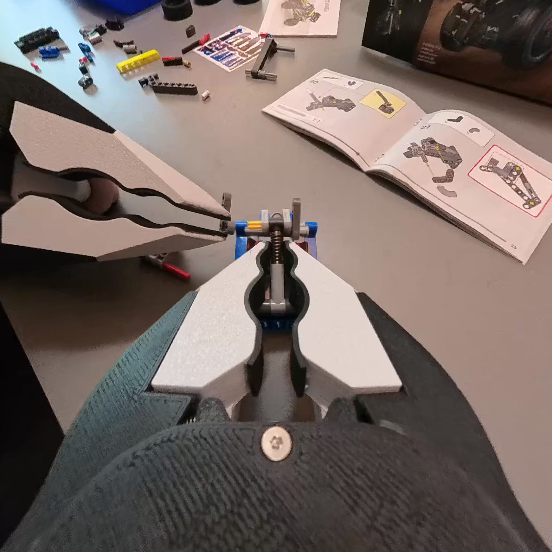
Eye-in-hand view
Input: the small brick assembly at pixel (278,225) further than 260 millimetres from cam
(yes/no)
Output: No.
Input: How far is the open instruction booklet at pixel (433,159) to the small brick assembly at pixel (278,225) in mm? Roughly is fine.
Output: 165 millimetres.
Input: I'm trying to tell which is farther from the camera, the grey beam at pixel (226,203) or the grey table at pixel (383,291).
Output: The grey table.
